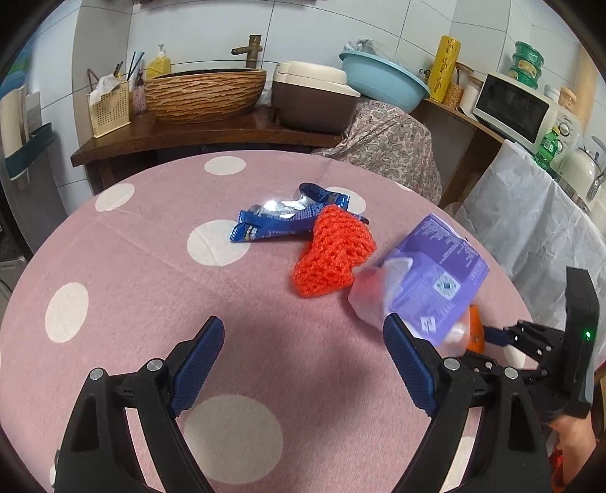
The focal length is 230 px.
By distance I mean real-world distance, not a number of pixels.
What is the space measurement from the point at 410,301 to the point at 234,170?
312 millimetres

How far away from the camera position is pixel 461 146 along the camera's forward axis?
2.676 ft

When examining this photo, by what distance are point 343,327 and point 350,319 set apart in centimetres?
1.1

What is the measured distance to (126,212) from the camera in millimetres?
236

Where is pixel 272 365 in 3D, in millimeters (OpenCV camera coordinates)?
(-24, 84, 161)

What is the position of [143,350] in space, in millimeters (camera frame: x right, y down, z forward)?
(-128, 76, 141)

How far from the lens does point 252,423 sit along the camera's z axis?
0.13m

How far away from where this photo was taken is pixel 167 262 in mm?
203

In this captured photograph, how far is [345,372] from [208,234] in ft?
0.64

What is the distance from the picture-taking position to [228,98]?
1.551ft

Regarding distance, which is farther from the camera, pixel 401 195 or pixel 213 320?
pixel 401 195

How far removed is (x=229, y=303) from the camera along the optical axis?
0.19m

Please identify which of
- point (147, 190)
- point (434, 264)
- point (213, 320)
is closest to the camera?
point (213, 320)

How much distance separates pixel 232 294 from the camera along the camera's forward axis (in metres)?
0.20

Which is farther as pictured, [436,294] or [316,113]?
[316,113]

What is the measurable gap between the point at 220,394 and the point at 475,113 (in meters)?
1.14

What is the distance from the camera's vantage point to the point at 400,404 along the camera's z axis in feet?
0.50
